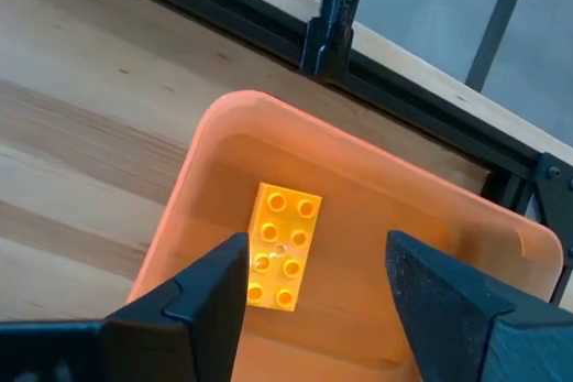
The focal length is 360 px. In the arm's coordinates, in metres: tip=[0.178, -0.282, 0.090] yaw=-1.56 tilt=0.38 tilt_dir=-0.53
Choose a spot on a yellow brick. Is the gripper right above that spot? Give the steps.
Yellow brick: at (283, 249)
Spot straight below the gripper: (278, 214)
Gap right in the image ≈ 0.003 m
Gap up in the image ≈ -0.018 m
Image right, in the arm's axes = (cos(yaw), sin(yaw)) = (cos(-1.56), sin(-1.56)) = (0.011, -1.000)
Image up, in the arm's axes = (-sin(yaw), cos(yaw)) = (1.000, 0.011)
Move = gap right × image right + gap up × image up = 0.003 × (0.011, -1.000) + (-0.018) × (1.000, 0.011) = (-0.018, -0.003) m
Target = tip + move = (0.178, -0.282) + (-0.018, -0.003) = (0.160, -0.285) m
Distance to move = √((-0.018)² + (-0.003)²) = 0.018 m
Lined up (within 0.02 m)? 0.018 < 0.02, so yes
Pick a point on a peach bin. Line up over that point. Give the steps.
Peach bin: at (209, 184)
Spot straight below the gripper: (278, 214)
Gap right in the image ≈ -0.035 m
Gap up in the image ≈ 0.015 m
Image right, in the arm's axes = (cos(yaw), sin(yaw)) = (cos(-1.56), sin(-1.56)) = (0.011, -1.000)
Image up, in the arm's axes = (-sin(yaw), cos(yaw)) = (1.000, 0.011)
Move = gap right × image right + gap up × image up = -0.035 × (0.011, -1.000) + 0.015 × (1.000, 0.011) = (0.015, 0.035) m
Target = tip + move = (0.178, -0.282) + (0.015, 0.035) = (0.193, -0.247) m
Distance to move = √(0.015² + 0.035²) = 0.038 m
Lined up before the move (within 0.02 m)? 0.038 ≥ 0.02, so no
